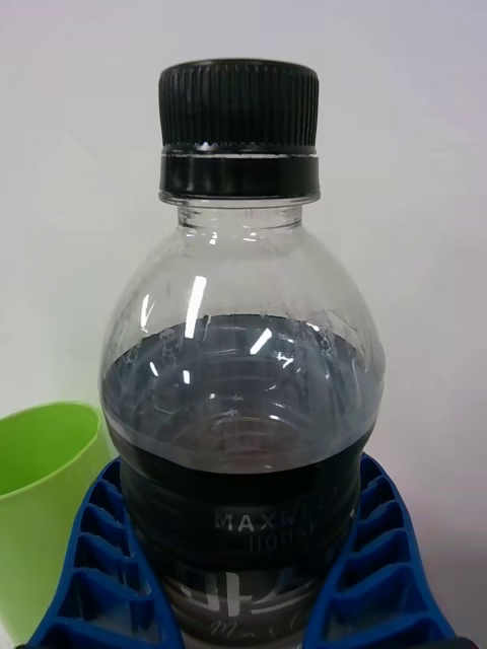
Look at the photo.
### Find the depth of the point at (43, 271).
18.3 in

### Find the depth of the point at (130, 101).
13.1 in

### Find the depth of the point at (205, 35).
11.6 in

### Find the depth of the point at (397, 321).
10.7 in

